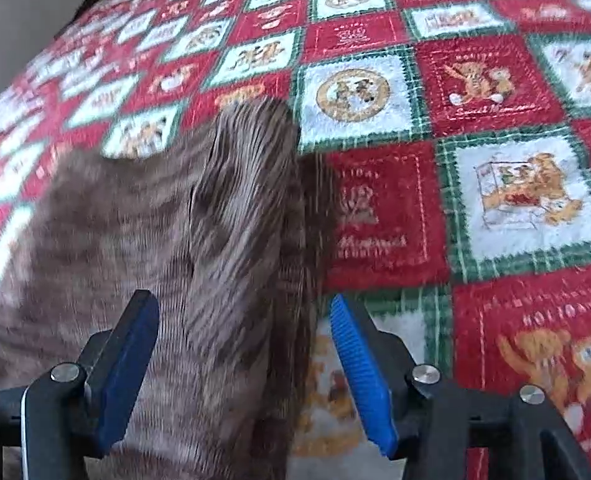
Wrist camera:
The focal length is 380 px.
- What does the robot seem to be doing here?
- It seems to be handling or folding a piece of brown fabric with its gripper.
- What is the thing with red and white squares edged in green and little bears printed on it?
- It is a patterned cloth with a festive teddy bear design, spread out as a covering.
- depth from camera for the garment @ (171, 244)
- 18.3 centimeters
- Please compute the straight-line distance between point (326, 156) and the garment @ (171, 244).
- 10.2 centimeters
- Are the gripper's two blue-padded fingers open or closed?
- Open, spread apart
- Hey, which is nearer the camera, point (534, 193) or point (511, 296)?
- point (511, 296)
